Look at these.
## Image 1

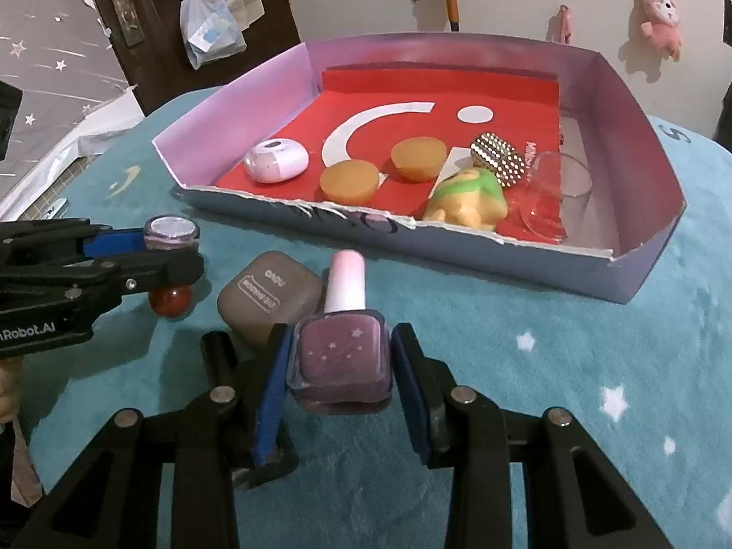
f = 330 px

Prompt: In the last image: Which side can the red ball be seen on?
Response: left

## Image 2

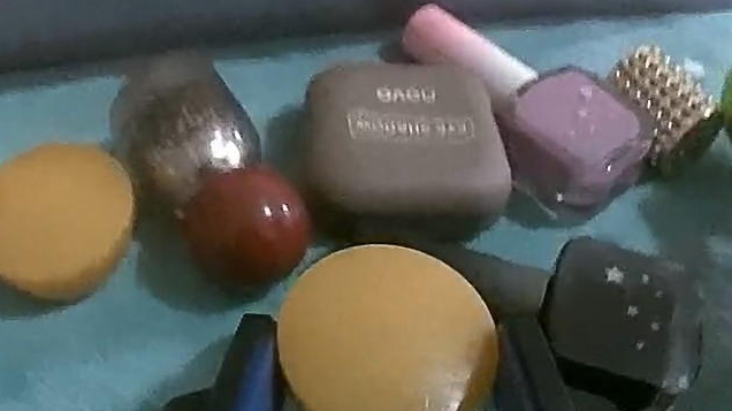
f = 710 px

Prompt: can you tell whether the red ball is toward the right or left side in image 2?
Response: left

